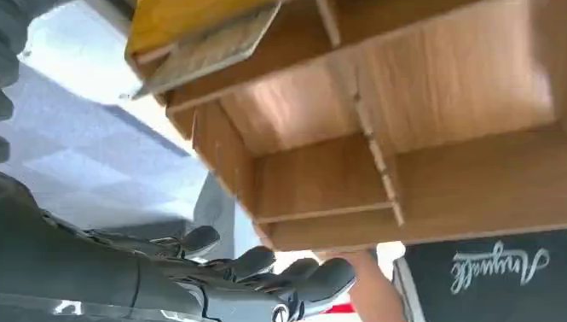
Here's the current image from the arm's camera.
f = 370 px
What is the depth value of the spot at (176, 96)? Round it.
0.19 metres
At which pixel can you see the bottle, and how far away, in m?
not found
